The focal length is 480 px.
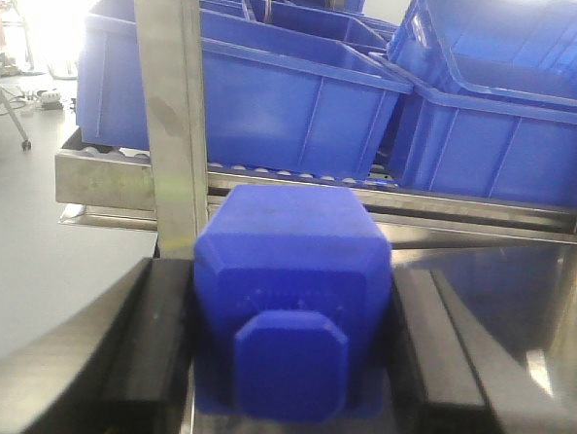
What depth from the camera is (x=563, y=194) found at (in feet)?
2.55

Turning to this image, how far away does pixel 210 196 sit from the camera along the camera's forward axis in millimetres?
635

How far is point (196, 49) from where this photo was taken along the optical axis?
1.707ft

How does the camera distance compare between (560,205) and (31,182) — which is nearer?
(560,205)

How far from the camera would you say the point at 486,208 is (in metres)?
0.74

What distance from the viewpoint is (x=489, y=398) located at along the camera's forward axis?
7.5 cm

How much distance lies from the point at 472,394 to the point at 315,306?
0.03 meters

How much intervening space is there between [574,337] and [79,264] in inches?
68.49

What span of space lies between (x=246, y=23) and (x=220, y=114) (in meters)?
0.24

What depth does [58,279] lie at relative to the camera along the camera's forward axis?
1783 mm

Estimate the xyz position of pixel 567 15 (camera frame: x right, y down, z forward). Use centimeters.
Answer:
(56.6, -40.9, 96.9)

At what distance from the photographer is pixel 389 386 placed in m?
0.10

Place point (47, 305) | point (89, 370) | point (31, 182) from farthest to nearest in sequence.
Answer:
point (31, 182) → point (47, 305) → point (89, 370)

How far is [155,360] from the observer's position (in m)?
0.08

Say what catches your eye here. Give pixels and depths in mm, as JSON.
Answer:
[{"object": "steel post", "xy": [178, 128], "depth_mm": 551}]

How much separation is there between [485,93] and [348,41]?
1.997ft

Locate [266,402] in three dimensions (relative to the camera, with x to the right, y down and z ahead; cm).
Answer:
(-0.4, 3.5, 9.2)

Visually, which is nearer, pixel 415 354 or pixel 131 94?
pixel 415 354
